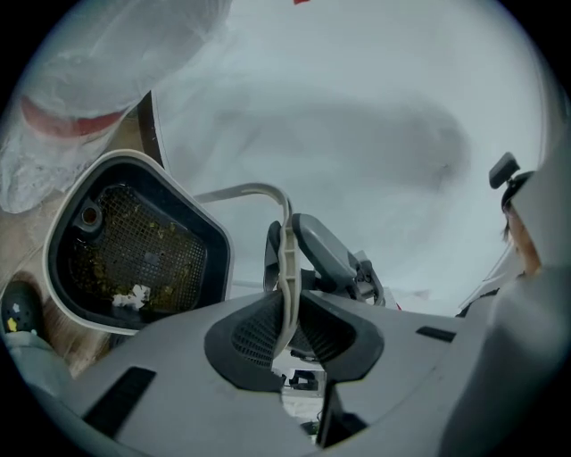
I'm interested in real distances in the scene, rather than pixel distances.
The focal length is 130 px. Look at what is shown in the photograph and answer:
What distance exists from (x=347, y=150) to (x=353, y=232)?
215 millimetres

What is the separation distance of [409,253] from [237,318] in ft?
1.78

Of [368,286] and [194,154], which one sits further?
[194,154]

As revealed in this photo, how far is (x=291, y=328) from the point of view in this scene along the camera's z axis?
0.10 meters

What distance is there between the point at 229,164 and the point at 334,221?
0.989 feet

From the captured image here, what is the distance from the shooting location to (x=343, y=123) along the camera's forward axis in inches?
8.86

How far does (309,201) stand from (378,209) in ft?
0.61

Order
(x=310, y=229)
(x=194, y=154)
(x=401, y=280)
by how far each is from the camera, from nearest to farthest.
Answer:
(x=310, y=229), (x=194, y=154), (x=401, y=280)

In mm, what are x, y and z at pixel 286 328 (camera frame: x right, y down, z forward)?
(0, 82, 95)

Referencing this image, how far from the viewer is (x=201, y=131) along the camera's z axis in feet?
0.83

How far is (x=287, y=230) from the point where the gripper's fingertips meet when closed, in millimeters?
52

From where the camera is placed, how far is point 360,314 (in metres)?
0.06

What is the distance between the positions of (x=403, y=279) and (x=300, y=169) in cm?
59.1

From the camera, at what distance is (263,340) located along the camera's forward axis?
78mm

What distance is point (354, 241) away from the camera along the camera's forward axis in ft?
1.22

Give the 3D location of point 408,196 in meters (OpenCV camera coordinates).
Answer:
(0.322, -0.082, 0.280)

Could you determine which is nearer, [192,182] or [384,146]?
[384,146]

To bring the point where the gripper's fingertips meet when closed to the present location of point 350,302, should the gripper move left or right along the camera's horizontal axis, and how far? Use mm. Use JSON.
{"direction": "right", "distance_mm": 37}

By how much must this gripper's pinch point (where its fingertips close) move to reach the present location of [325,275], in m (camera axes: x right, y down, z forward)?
(0.028, -0.009, 0.010)

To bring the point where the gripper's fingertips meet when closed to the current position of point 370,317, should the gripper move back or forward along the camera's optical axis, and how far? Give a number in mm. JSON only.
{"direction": "back", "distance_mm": 49}

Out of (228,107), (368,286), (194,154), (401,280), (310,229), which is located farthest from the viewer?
(401,280)

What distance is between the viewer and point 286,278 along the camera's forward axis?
0.338 feet

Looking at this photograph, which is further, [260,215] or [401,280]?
[401,280]

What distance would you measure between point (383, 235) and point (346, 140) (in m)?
0.28

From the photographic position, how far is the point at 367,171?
10.62 inches

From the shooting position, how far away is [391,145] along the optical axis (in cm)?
23.0

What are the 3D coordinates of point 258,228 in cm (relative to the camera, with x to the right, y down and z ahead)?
(-8.1, 0.3, 38.3)
